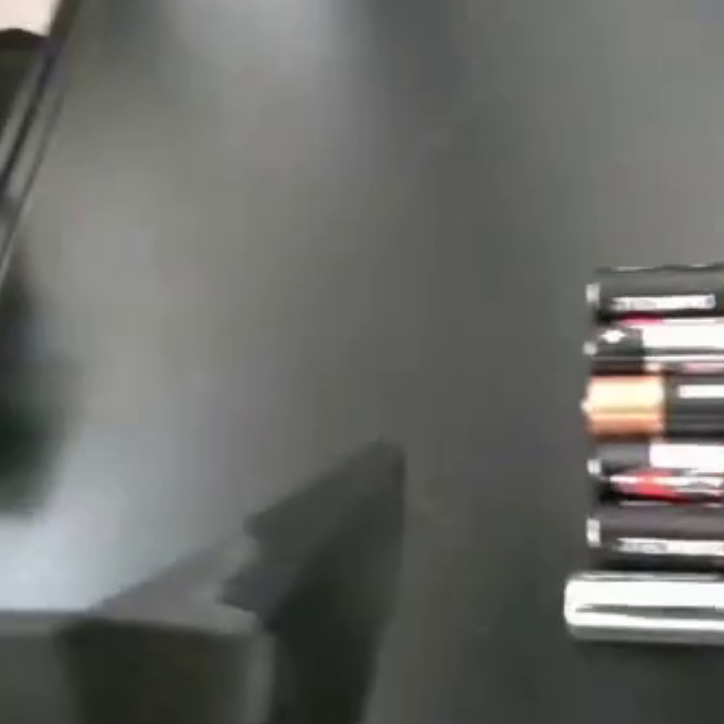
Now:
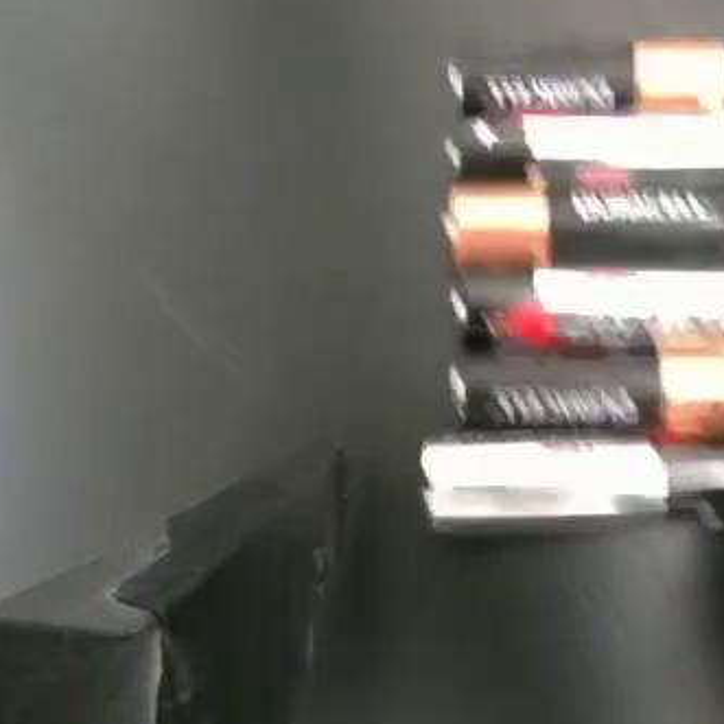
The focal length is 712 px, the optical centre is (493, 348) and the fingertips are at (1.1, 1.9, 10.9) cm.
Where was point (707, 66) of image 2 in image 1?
out of view
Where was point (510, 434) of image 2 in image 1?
[633, 572]
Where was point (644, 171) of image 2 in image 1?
out of view
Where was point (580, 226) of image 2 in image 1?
[687, 406]
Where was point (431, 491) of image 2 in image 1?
[571, 607]
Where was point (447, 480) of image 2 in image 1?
[583, 599]
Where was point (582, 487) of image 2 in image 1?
[685, 609]
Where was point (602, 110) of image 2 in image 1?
[706, 314]
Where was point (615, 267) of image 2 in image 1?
[715, 438]
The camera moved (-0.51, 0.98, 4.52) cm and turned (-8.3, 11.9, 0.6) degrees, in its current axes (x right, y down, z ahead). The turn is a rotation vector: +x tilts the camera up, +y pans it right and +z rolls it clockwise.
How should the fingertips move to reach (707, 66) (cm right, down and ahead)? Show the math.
Same point in image 1: out of view, so can't triangulate
Estimated depth: about 12.8 cm
Right of the camera = (x - centre x) * depth / focal length = (707 - 493) * 12.8 / 712 = 3.8 cm
Down from the camera = (y - centre y) * depth / focal length = (66 - 348) * 12.8 / 712 = -5.1 cm
From the fingertips = (right, down, depth) - fingertips = (3.8, -5.1, 12.8) - (1.1, 1.9, 10.9) = (2.7, -7.0, 1.9) cm
Between the fingers? no
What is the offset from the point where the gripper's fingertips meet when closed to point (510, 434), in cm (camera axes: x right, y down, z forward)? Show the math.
Same point in image 1: (633, 572)
Lens distortion: small
Corrected for the turn = (633, 572) rotated by (8.3, -11.9, -0.6) degrees = (483, 459)
Shift in x = 483 - 510 = -27 px
Pixels from centre = 483 - 493 = -10 px
Depth = (focal length * move right - pixels from centre * move ahead) / shift = (712 * (-0.51) - (-10) * 4.52) / (-27) = (-363.12 - (-45.2)) / (-27) = -317.92 / (-27) = 11.8 cm
Right of the camera = (x - centre x) * depth / focal length = (510 - 493) * 11.8 / 712 = 0.3 cm
Down from the camera = (y - centre y) * depth / focal length = (434 - 348) * 11.8 / 712 = 1.4 cm
From the fingertips = (right, down, depth) - fingertips = (0.3, 1.4, 11.8) - (1.1, 1.9, 10.9) = (-0.8, -0.5, 0.9) cm
Between the fingers? maybe
